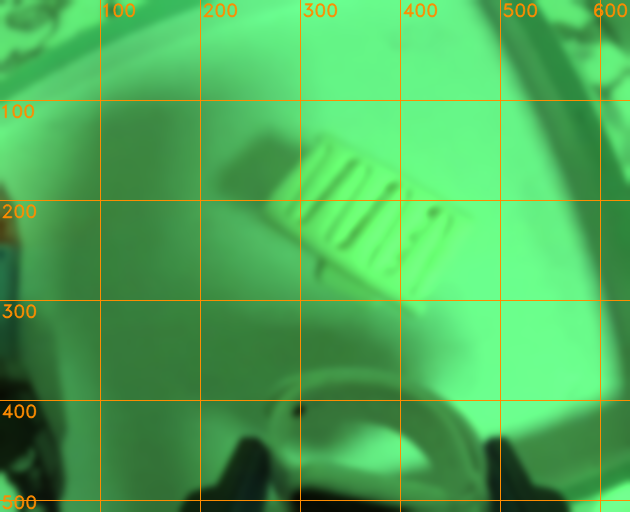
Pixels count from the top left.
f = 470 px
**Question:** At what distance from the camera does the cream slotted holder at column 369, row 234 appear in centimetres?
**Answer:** 11.8 cm or so.

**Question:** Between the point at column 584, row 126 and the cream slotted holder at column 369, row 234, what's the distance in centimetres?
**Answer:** Straight line: 10.0 cm.

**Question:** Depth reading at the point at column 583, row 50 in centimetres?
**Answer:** Roughly 18.0 cm.

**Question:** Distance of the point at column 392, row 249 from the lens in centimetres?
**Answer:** The camera is 11.6 cm from the point at column 392, row 249.

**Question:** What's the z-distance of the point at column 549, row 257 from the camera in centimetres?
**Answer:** Estimated at 15.6 cm.

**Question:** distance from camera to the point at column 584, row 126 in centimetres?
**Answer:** Roughly 14.8 cm from the viewpoint.

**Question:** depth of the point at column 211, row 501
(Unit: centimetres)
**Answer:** I'd estimate 8.5 cm.

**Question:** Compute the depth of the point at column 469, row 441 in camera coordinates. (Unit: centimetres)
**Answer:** Somewhere near 10.5 cm.

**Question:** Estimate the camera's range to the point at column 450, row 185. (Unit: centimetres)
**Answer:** 16.7 cm from the camera.

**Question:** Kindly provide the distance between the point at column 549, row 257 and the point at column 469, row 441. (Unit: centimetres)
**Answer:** The distance is about 8.4 cm.

